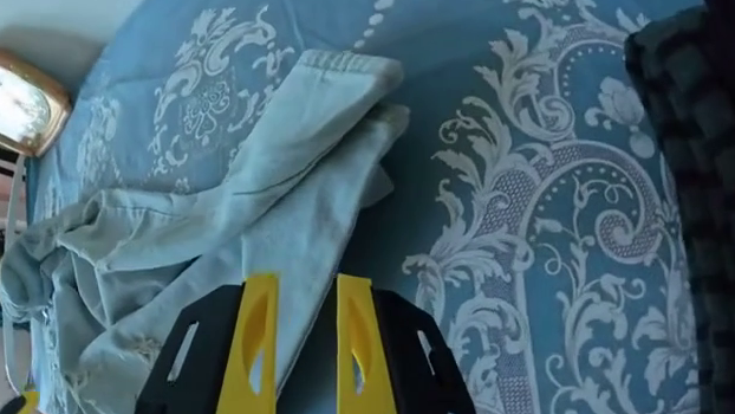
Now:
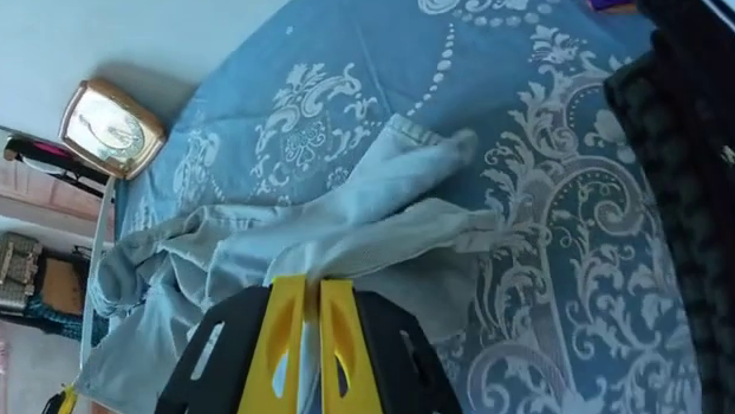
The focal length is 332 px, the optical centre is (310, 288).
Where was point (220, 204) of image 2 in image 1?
[117, 187]
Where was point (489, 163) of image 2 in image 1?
[446, 141]
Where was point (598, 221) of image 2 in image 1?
[600, 240]
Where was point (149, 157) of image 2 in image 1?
[56, 131]
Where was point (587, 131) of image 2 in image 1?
[589, 106]
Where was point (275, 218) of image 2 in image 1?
[171, 208]
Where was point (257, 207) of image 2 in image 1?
[152, 193]
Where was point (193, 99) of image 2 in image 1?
[98, 61]
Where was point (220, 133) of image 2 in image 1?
[121, 99]
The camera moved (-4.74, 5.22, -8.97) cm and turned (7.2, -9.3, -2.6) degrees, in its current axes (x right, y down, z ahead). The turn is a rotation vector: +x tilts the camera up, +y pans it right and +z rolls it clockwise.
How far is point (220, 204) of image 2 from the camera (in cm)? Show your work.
Match in image 1: (117, 187)
Lens distortion: too large to triangulate
Depth by eye ≈ 63.0 cm
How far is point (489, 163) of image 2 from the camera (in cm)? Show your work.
Match in image 1: (446, 141)
Lens distortion: too large to triangulate
Depth by eye ≈ 28.3 cm
